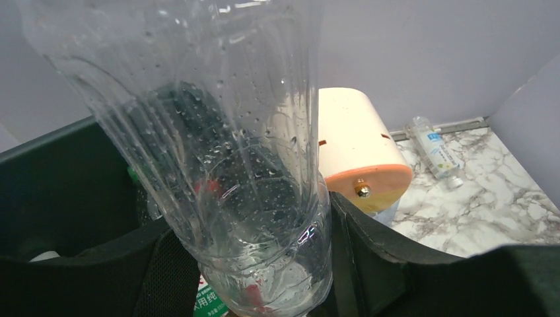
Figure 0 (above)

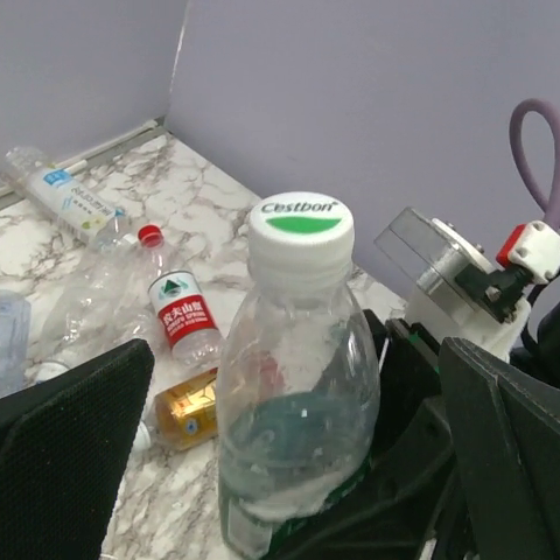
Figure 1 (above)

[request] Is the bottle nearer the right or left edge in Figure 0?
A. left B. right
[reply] B. right
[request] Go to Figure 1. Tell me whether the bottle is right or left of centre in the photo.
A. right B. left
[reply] B. left
